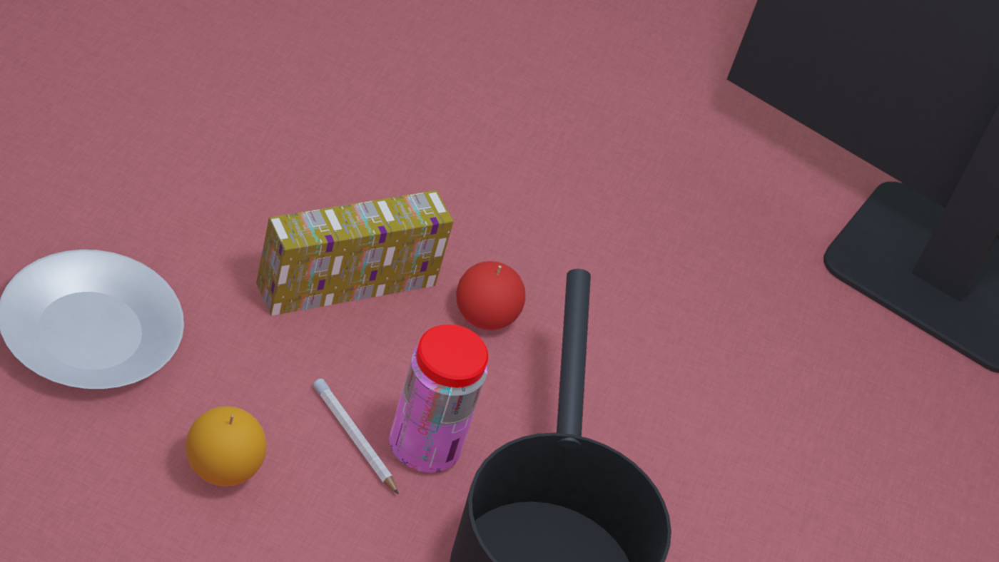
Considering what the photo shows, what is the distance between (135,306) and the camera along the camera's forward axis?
194.6cm

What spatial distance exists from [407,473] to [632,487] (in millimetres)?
199

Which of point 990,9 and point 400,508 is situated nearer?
point 400,508

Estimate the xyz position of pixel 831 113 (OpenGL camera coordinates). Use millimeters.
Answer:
(329, 166, -2160)

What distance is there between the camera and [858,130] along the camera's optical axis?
7.066 feet

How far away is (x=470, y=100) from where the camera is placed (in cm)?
222.9

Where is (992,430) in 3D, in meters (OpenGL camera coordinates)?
(0.468, -0.142, -2.074)

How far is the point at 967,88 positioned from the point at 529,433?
53.3cm

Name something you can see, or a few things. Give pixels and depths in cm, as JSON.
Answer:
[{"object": "plate", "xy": [90, 319], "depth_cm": 192.7}, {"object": "jar", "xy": [439, 398], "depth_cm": 181.7}]

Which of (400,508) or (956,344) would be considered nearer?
(400,508)

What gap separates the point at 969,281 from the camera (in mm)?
2148

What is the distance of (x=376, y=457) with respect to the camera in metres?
1.884

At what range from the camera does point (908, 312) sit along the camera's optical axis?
7.033 ft

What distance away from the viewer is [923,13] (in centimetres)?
203.5

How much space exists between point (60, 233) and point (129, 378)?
0.192 m

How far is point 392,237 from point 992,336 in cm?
61.6

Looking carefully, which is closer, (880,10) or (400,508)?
(400,508)

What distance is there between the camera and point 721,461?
6.487 ft
